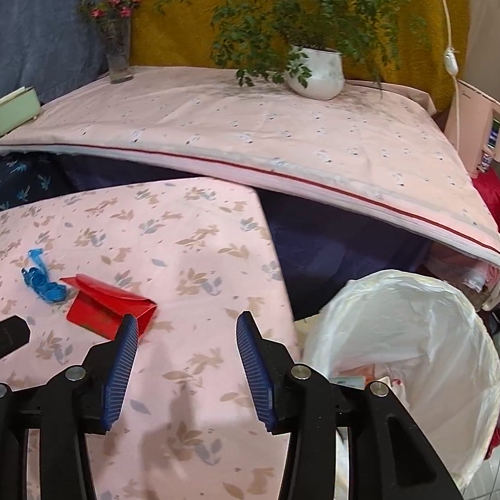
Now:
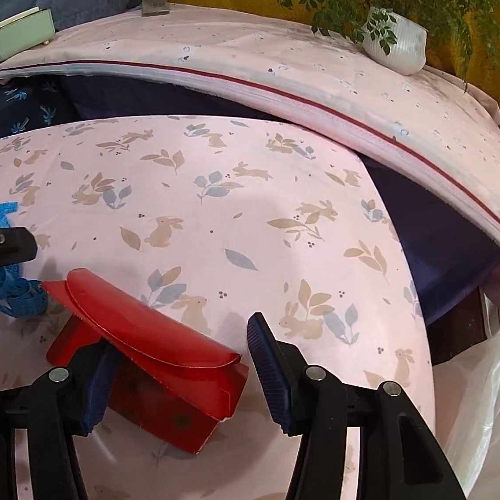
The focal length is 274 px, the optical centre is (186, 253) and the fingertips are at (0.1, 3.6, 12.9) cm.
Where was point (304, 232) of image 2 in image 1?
[195, 245]
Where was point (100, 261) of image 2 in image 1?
[91, 271]
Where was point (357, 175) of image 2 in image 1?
[244, 203]
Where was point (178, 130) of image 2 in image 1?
[132, 196]
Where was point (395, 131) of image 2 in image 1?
[273, 165]
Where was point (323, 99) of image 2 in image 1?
[221, 156]
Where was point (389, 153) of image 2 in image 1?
[271, 182]
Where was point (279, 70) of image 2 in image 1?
[193, 141]
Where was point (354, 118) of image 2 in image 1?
[242, 164]
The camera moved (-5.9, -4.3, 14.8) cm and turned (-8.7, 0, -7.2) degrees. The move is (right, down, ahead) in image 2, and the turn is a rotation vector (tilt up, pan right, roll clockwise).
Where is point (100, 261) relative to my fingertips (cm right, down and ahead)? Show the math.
Match in image 1: (91, 271)
Lens distortion: small
Without the rotation = (91, 271) rotated by (8.7, 0, 7.2) degrees = (92, 217)
Shift in y = 217 − 261 = -44 px
Pixels from centre = 217 − 253 = -36 px
Depth = (focal length × move down − pixels from centre × move ahead) ÷ shift = (274 × (-4.3) − (-36) × 14.8) ÷ (-44) = (-1178.2 − (-532.8)) ÷ (-44) = -645.4 ÷ (-44) = 14.7 cm
Right of the camera ≈ -4.8 cm
Down from the camera ≈ 0.4 cm
Offset = (right, down, depth) − fingertips = (-4.8, 0.4, 14.7) − (0.1, 3.6, 12.9) = (-4.9, -3.2, 1.8) cm
Would the fingertips close on that exact spot? no
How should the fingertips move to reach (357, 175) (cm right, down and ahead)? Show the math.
Match in image 1: (244, 203)
Lens distortion: too large to triangulate
Depth ≈ 19.5 cm
Right of the camera ≈ 14.6 cm
Down from the camera ≈ -6.7 cm
Offset = (right, down, depth) − fingertips = (14.6, -6.7, 19.5) − (0.1, 3.6, 12.9) = (14.5, -10.3, 6.6) cm
Would the fingertips close on that exact spot? no
